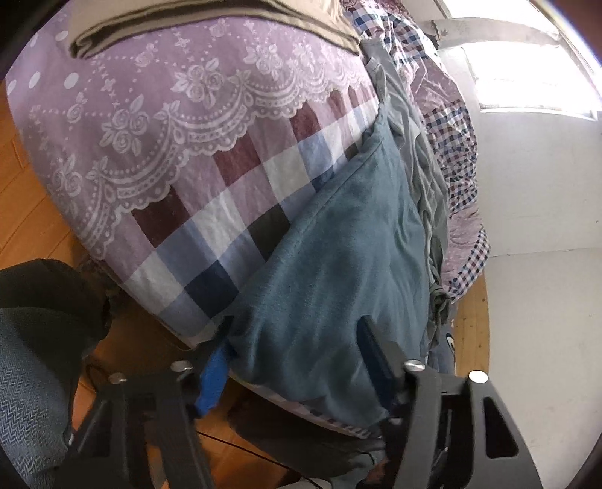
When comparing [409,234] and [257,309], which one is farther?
[409,234]

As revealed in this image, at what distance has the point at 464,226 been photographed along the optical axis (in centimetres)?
97.0

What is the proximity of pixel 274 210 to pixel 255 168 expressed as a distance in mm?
27

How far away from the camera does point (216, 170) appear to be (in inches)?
3.97

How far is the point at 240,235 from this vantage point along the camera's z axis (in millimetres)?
120

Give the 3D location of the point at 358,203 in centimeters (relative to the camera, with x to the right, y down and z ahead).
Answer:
(4.2, -3.9, 14.9)

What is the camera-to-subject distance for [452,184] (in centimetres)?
85.7

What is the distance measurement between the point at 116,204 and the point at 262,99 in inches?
3.54

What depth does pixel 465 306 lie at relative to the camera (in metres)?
1.249

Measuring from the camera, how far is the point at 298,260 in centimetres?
12.8

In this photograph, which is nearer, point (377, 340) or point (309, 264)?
point (377, 340)

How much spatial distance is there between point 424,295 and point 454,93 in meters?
0.941

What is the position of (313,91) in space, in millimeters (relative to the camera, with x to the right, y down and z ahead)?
(12, -114, 125)

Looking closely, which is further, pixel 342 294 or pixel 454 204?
pixel 454 204

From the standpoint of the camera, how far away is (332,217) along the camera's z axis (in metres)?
0.140

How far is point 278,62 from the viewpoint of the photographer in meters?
0.099

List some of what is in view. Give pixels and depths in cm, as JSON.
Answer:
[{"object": "bed", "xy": [211, 158], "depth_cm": 9.7}]

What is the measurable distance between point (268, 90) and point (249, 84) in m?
0.011
